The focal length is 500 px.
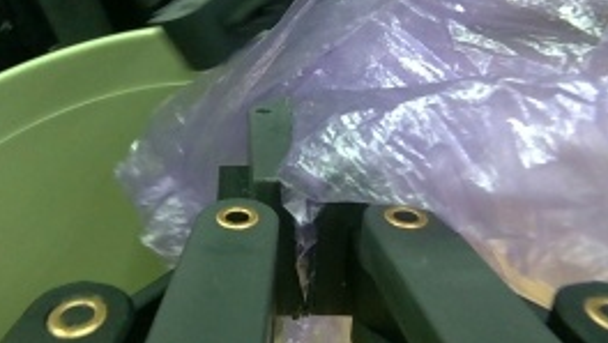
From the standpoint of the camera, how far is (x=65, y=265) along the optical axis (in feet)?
0.908

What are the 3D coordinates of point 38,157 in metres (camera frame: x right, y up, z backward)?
(-0.149, 0.007, -0.265)

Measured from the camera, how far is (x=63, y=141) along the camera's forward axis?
0.272 m

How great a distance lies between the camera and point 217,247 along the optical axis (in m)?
0.068

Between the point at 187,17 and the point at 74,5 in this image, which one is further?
the point at 74,5

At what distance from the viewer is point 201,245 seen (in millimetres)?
68

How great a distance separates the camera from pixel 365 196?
0.090 meters

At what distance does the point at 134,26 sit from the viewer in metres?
1.431

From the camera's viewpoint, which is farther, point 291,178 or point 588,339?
point 291,178

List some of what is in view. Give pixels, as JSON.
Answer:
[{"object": "bag", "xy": [510, 65]}]

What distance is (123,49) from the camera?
0.258 metres

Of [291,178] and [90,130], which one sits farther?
[90,130]

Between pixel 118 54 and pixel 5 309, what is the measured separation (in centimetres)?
14.5

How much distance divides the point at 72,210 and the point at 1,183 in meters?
0.042

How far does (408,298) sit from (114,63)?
0.792ft

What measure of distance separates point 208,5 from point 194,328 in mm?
111

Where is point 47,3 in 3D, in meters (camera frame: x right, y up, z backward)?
(-0.717, 0.468, -1.297)

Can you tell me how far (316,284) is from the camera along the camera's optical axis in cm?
9.2
